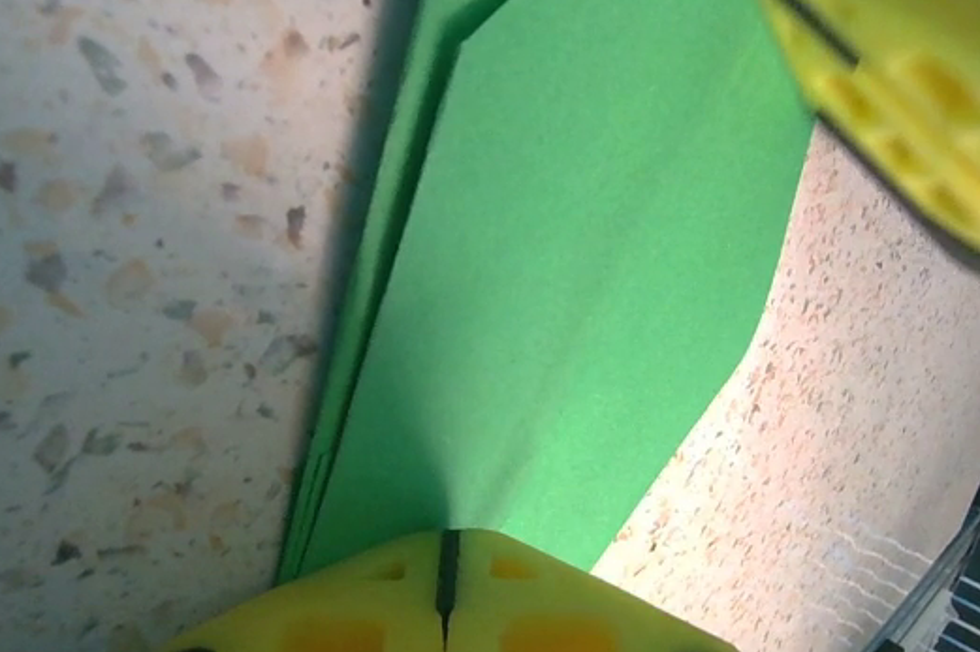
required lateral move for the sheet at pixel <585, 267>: right
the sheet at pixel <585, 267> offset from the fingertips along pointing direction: 0.7 inches
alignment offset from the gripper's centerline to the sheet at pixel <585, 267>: right: 0.7 inches; up: 1.4 inches
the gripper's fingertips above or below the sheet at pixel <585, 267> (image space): below
